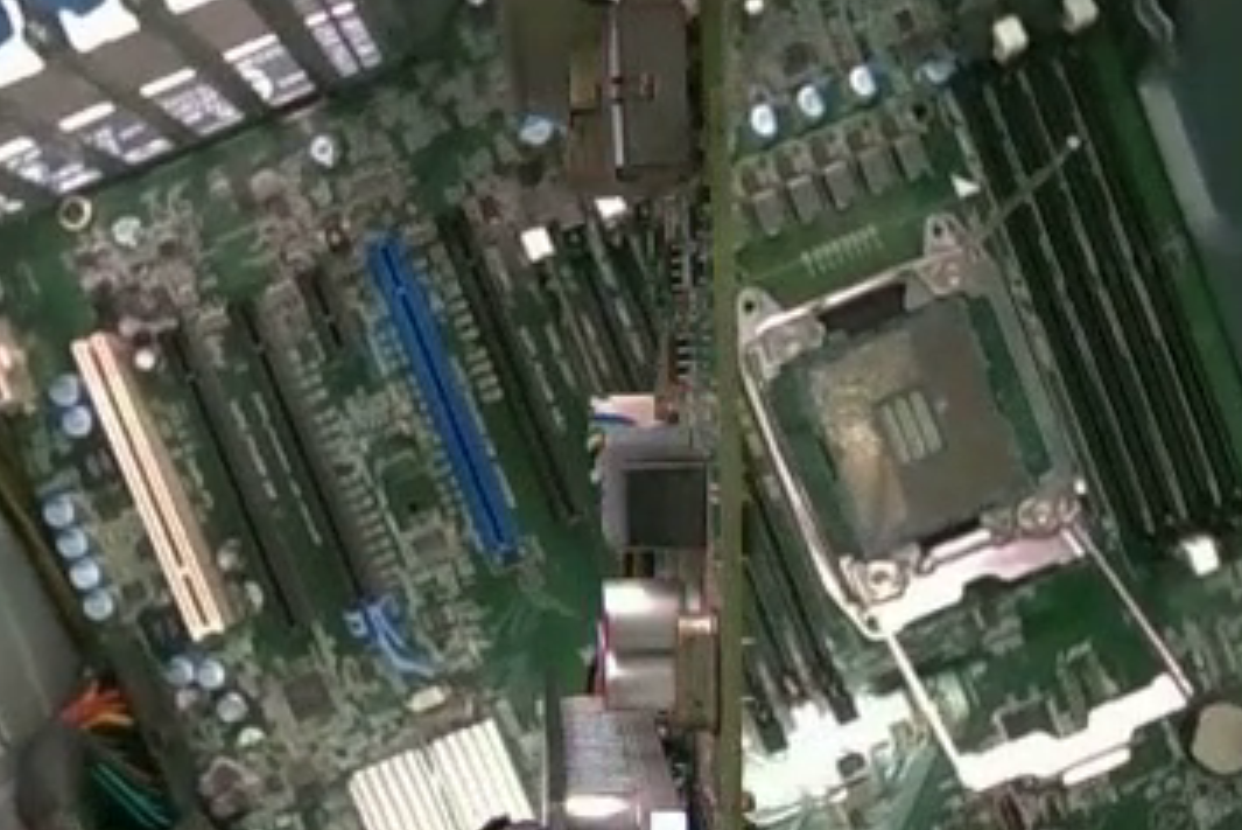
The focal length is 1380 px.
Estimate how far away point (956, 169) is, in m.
0.37
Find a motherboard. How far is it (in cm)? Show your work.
Pixel: (306, 369)
Edges: (138, 662), (1198, 279)
Apparent size = √((1198 - 138)² + (662 - 279)²) = 1127 px
Real size ≈ 30.9 cm
Depth = focal length · real size / apparent size = 1380 · 30.9 / 1127 = 37.8 cm
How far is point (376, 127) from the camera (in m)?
0.37
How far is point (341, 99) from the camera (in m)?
0.37
